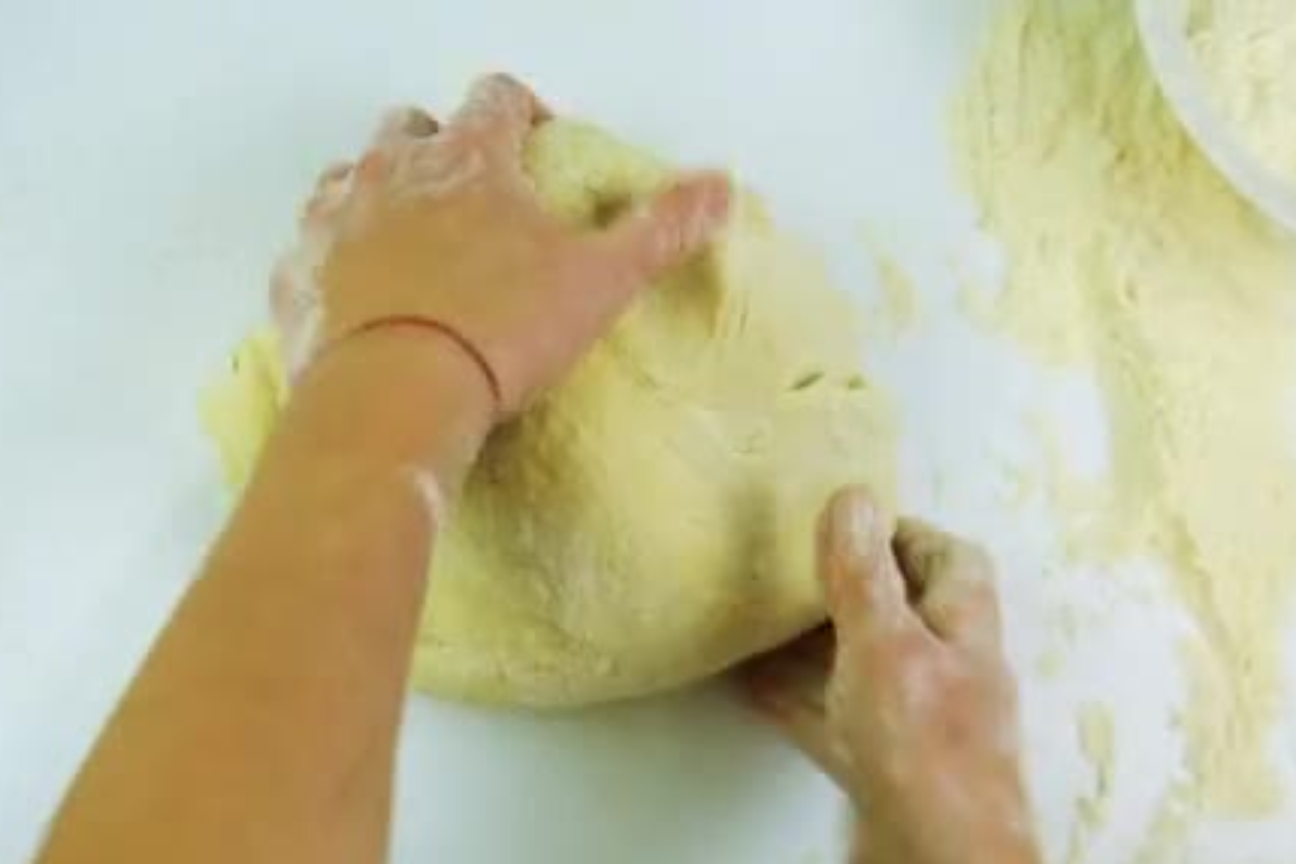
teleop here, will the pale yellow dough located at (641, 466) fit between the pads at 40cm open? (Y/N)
Y.
